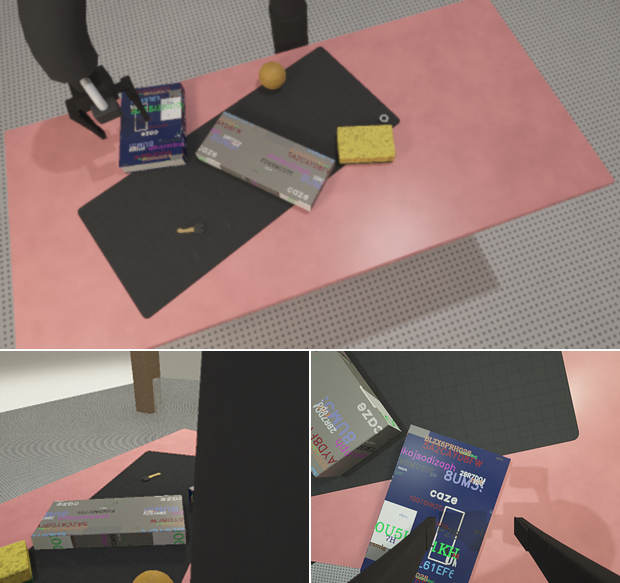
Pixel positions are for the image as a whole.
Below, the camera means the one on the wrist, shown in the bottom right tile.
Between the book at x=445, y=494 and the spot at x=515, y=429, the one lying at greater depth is the spot at x=515, y=429.
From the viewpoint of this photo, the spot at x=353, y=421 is 13.6 cm away.
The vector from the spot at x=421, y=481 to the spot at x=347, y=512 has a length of 12.9 cm.
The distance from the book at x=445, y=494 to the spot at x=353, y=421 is 13.6 cm.
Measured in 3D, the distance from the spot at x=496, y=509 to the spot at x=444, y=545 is 8.0 cm.
